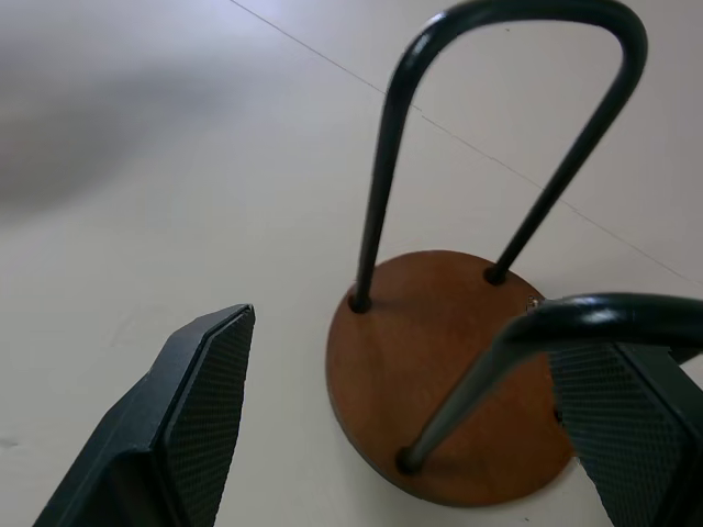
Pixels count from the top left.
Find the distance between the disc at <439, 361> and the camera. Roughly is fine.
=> 17 cm.
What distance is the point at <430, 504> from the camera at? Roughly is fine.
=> 14 cm.
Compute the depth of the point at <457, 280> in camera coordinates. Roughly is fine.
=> 19 cm.
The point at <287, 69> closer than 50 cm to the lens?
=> Yes.
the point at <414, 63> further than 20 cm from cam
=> No.
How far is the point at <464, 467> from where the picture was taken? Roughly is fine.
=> 15 cm.
